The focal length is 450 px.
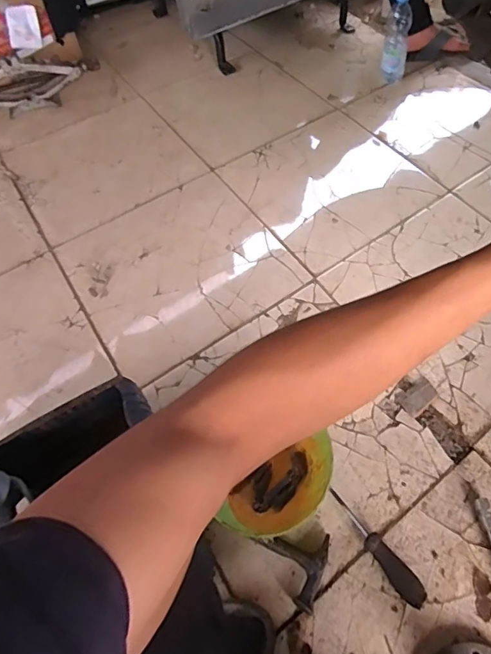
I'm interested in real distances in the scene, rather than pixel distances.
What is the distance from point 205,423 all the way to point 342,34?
145.8cm

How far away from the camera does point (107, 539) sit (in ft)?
0.77

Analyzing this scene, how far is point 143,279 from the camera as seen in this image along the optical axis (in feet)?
3.03

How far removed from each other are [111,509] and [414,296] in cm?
21.6

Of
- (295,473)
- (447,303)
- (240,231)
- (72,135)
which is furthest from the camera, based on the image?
(72,135)

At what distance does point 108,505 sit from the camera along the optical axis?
0.24 m

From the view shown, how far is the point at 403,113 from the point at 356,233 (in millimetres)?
437

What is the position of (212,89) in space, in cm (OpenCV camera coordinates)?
(-9.1, -68.1, 121.3)

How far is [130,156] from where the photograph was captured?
1.10m

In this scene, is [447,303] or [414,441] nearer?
[447,303]

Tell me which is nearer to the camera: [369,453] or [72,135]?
[369,453]

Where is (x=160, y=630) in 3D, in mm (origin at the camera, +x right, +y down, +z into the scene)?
(-40, 149, 264)

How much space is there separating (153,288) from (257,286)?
0.20 m

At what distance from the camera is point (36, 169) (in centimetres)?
110.6

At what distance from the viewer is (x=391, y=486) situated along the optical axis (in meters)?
0.70

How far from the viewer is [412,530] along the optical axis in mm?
673

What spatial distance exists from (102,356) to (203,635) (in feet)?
2.05

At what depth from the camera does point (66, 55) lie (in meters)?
1.26

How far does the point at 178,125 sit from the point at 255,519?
0.94 metres

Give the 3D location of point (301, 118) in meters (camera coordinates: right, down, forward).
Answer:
(0.148, -0.549, 1.106)

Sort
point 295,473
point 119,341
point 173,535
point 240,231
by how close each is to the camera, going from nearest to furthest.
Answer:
point 173,535 → point 295,473 → point 119,341 → point 240,231

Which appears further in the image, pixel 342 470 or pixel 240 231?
pixel 240 231

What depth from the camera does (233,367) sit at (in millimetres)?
315
